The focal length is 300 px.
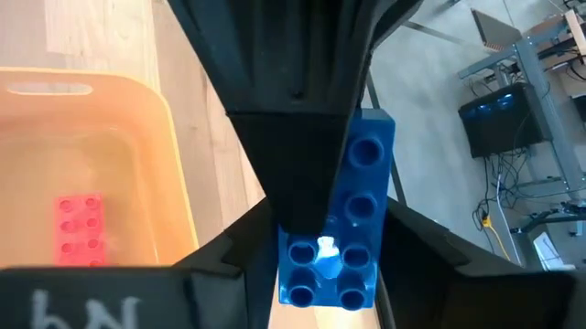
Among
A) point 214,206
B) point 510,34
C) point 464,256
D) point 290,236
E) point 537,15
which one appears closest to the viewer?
point 464,256

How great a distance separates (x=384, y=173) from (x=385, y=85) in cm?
219.8

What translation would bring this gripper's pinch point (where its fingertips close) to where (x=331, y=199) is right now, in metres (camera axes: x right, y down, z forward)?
(-0.001, -0.009, -0.035)

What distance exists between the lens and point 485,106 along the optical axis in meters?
2.575

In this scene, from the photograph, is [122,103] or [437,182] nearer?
[122,103]

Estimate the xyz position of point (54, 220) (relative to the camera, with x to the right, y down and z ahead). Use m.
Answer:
(-0.196, 0.047, 0.236)

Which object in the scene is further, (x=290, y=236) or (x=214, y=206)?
(x=214, y=206)

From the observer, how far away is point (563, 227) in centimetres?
300.6

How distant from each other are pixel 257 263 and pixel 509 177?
3.470 metres

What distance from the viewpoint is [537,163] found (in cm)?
284.3

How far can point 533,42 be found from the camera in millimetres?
2525

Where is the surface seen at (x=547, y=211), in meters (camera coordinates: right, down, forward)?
(2.577, 0.501, 2.974)

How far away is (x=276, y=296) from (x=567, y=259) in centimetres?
395.0

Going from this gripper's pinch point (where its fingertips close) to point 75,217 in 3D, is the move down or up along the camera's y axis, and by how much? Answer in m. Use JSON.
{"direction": "down", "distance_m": 0.025}

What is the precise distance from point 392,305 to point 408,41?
109.58 inches

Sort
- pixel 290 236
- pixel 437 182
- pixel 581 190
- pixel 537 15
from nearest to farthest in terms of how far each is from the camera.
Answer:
1. pixel 290 236
2. pixel 437 182
3. pixel 581 190
4. pixel 537 15

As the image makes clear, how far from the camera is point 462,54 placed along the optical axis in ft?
10.090

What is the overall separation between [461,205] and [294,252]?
8.562 ft

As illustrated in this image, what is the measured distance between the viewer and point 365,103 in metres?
1.932

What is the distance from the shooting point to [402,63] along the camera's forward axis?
2330 mm

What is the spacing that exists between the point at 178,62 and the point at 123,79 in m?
0.125

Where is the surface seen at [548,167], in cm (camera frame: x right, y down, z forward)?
(243.6, 4.8, 279.2)

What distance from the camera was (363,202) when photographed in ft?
0.266

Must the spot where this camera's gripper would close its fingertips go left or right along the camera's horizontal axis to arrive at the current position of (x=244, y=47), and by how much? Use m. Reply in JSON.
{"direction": "left", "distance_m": 0.019}

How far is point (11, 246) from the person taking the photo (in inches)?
8.61

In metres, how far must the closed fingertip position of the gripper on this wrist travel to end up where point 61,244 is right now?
0.223

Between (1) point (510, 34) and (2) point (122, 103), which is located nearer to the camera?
(2) point (122, 103)
